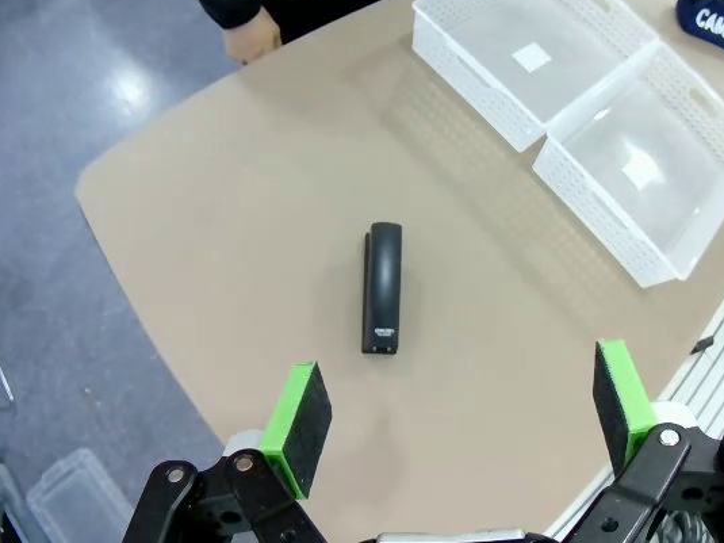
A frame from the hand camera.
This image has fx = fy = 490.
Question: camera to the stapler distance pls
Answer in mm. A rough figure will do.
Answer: 422 mm

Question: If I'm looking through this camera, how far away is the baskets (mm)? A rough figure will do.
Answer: 537 mm

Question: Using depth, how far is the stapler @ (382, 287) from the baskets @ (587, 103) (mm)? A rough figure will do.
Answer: 325 mm

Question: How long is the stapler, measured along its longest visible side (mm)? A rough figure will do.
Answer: 117 mm

